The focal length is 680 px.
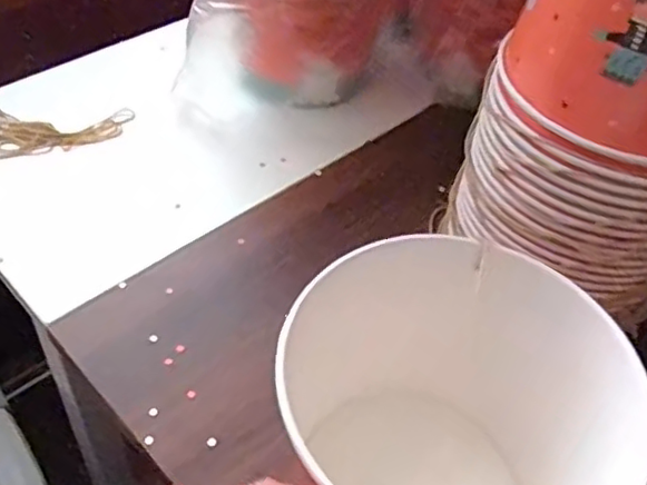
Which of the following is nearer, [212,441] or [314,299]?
[314,299]

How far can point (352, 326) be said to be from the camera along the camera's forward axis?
0.375 meters

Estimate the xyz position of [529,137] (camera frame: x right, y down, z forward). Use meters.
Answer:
(0.123, -0.063, 0.411)

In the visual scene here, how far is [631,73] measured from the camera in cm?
34.3

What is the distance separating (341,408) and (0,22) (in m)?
0.802

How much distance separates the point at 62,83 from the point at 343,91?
0.283 metres

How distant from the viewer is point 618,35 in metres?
0.350

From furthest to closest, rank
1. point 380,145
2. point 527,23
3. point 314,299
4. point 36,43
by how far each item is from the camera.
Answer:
point 36,43, point 380,145, point 527,23, point 314,299

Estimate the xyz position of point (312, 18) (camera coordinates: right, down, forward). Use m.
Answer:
(-0.010, -0.190, 0.576)

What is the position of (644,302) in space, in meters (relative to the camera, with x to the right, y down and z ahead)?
(0.214, 0.040, 0.462)

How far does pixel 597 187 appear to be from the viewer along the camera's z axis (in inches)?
15.58

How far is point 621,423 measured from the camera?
0.307 meters

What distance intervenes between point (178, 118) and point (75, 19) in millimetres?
487

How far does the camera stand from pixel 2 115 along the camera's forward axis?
610mm

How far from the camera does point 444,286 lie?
1.202ft

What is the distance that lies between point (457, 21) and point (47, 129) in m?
0.382

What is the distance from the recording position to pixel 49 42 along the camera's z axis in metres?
1.000

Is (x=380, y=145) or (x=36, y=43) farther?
(x=36, y=43)

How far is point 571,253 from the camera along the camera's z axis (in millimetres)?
425

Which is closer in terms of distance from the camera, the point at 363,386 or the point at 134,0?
the point at 363,386

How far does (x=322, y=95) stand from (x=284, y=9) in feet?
0.335

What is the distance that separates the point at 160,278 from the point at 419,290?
21.9 cm

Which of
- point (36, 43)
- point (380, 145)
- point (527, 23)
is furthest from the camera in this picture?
point (36, 43)
